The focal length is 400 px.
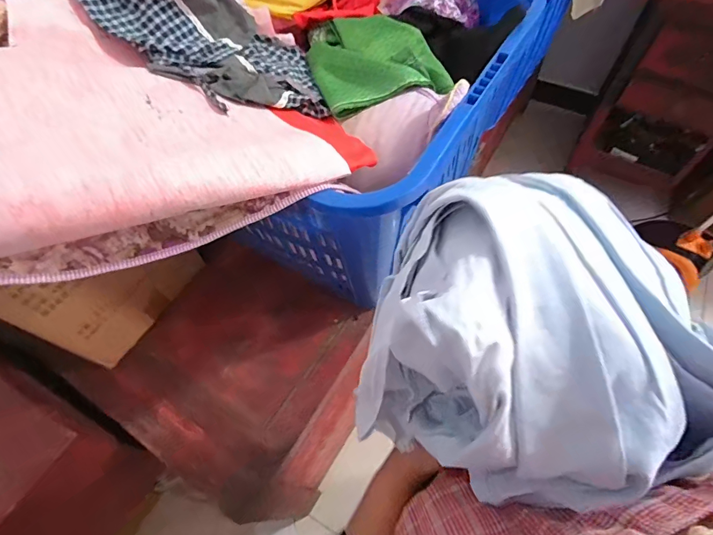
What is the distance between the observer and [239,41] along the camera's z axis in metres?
0.586

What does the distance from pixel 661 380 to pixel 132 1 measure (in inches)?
27.65

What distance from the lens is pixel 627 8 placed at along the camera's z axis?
1.430m

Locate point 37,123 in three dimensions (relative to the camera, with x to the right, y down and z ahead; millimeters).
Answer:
(-318, -145, 412)

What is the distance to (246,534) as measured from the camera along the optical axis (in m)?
1.284

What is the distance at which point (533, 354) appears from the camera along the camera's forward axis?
0.780 feet

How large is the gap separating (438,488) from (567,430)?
0.152 meters

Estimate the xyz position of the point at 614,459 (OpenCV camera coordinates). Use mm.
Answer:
(155, 115, 239)

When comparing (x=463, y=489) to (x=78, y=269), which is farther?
(x=78, y=269)

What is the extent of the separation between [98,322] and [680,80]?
1691 mm

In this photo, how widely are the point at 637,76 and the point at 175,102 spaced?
1467mm

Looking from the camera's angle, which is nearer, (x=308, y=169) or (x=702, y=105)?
(x=308, y=169)

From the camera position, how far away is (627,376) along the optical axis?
241mm

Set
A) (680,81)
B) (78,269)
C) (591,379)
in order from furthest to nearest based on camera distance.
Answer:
(680,81)
(78,269)
(591,379)

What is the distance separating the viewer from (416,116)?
0.540m

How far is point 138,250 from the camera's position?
0.445m

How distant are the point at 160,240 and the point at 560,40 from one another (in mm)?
1891

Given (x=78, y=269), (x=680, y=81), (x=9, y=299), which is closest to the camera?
(x=78, y=269)

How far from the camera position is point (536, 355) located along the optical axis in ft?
0.782

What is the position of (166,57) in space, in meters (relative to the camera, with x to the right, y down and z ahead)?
(-0.247, -0.275, 0.528)

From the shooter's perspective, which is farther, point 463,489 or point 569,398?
point 463,489

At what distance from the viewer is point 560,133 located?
1.994 metres

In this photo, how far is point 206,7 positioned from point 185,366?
600mm
